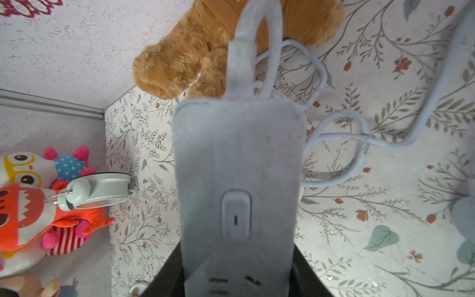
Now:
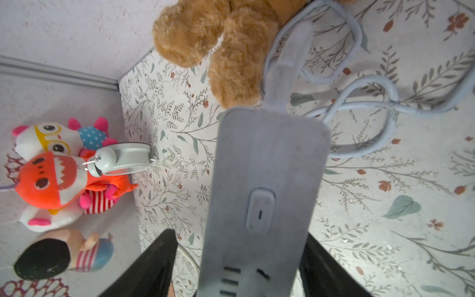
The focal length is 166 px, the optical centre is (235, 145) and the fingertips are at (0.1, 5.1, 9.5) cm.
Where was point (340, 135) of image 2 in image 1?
[315, 164]
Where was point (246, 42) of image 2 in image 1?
[220, 78]
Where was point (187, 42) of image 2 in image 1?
[166, 77]
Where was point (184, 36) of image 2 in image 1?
[163, 71]
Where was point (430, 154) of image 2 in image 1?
[399, 182]
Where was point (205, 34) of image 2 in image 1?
[185, 70]
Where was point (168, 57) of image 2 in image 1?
[147, 89]
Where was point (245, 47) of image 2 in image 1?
[219, 83]
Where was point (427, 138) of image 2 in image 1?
[394, 167]
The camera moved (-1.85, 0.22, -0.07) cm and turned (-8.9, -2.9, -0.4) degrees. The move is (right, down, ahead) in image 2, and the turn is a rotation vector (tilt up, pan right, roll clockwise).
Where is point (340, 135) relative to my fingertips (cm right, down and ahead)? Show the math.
Match in image 1: (315, 164)
Lens distortion: small
Corrected for the turn = (315, 164) rotated by (8.9, 2.9, 0.4) degrees = (325, 139)
Parallax in x = 325 - 340 = -15 px
Pixels from centre = 325 - 235 = 90 px
Depth = (focal length * move right - pixels from centre * move ahead) / parallax = (166 * (-1.85) - 90 * (-0.07)) / (-15) = (-307.1 - (-6.3)) / (-15) = -300.8 / (-15) = 20.1 cm
Right of the camera = (x - centre x) * depth / focal length = (340 - 235) * 20.1 / 166 = 12.7 cm
Down from the camera = (y - centre y) * depth / focal length = (135 - 145) * 20.1 / 166 = -1.2 cm
Offset = (right, down, depth) - fingertips = (12.7, -1.2, 20.1) - (0.1, 5.1, 9.5) = (12.6, -6.3, 10.6) cm
Would closing now pinch that exact spot? no
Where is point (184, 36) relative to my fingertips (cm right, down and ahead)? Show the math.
Match in image 1: (163, 71)
Lens distortion: small
Corrected for the turn = (163, 71) rotated by (8.9, 2.9, 0.4) degrees = (168, 39)
Parallax in x = 168 - 184 = -16 px
Pixels from centre = 168 - 235 = -67 px
Depth = (focal length * move right - pixels from centre * move ahead) / parallax = (166 * (-1.85) - (-67) * (-0.07)) / (-16) = (-307.1 - 4.69) / (-16) = -311.79 / (-16) = 19.5 cm
Right of the camera: about -5.9 cm
Down from the camera: about -12.0 cm
Offset = (right, down, depth) - fingertips = (-5.9, -12.0, 19.5) - (0.1, 5.1, 9.5) = (-6.0, -17.1, 10.0) cm
Would closing now pinch that exact spot? no
